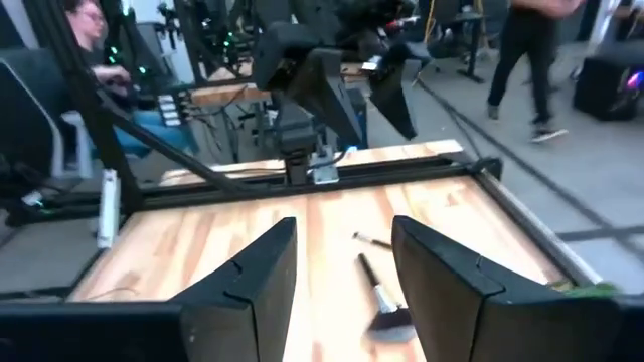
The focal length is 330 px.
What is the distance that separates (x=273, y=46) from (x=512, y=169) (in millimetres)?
2529

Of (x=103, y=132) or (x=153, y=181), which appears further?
(x=153, y=181)

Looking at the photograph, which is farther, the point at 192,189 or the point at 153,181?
the point at 153,181

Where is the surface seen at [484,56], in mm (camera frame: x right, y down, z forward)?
(2442, -1820, 4855)

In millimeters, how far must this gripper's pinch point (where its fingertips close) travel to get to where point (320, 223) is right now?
500

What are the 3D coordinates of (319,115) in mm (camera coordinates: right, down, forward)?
(-1, -54, 278)

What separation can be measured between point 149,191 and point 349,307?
1.772 ft

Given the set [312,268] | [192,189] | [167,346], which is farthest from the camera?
[192,189]

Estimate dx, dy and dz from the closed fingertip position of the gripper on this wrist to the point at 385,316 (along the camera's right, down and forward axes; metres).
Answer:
(0.072, 0.154, 0.302)

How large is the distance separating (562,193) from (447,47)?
3.56 metres

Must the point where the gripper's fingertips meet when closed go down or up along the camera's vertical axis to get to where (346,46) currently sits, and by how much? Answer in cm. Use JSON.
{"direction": "up", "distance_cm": 13.6}

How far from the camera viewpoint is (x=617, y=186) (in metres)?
2.04

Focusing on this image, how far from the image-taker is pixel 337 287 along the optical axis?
0.47m

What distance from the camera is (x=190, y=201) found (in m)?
0.70

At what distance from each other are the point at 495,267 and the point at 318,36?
0.23 m

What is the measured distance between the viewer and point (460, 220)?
0.57 meters

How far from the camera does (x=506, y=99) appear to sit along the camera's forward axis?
11.859ft

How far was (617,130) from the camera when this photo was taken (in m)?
2.71

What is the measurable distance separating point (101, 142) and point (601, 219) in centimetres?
229.9

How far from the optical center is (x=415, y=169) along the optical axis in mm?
723

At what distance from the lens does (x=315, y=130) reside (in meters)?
0.64

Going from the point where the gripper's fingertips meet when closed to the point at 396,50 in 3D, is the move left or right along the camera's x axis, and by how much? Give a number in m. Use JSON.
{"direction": "right", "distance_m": 0.065}

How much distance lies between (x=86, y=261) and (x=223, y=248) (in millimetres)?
265

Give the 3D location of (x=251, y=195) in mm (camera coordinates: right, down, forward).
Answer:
(-147, 35, 697)

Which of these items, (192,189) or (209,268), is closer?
(209,268)

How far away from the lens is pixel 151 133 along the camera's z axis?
2.047 feet

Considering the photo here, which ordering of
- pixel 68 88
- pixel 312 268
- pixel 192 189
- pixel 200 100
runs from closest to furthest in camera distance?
pixel 312 268 → pixel 68 88 → pixel 192 189 → pixel 200 100
